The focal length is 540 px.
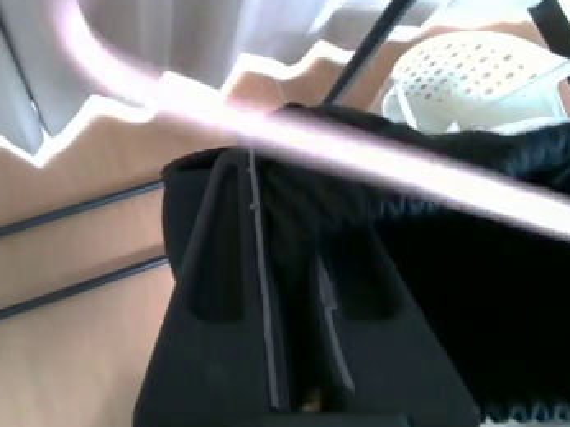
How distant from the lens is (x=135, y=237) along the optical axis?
1.184 m

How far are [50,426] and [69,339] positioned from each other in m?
0.167

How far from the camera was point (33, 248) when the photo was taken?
3.672 ft

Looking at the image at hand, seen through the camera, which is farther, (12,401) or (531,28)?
(531,28)

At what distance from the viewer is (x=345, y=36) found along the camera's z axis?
1350 millimetres

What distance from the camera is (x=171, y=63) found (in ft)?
4.033

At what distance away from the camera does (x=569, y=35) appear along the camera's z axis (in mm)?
1624

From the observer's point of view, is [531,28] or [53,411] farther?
[531,28]

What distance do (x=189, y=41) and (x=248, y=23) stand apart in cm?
13.8

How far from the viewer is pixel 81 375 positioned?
42.23 inches

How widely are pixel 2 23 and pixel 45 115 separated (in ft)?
1.106

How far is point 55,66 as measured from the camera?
968 mm

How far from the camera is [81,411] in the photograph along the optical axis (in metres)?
1.053

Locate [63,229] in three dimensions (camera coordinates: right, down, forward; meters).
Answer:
(-0.492, 0.035, 1.150)

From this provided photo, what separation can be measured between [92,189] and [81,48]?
334 millimetres

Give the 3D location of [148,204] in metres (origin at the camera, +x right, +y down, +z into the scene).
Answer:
(-0.316, -0.021, 1.215)

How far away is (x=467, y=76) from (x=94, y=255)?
954 mm

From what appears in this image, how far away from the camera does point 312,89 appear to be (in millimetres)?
1425

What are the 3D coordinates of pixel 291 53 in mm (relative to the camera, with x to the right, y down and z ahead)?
(12, -401, 1333)

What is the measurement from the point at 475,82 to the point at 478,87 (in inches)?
0.57
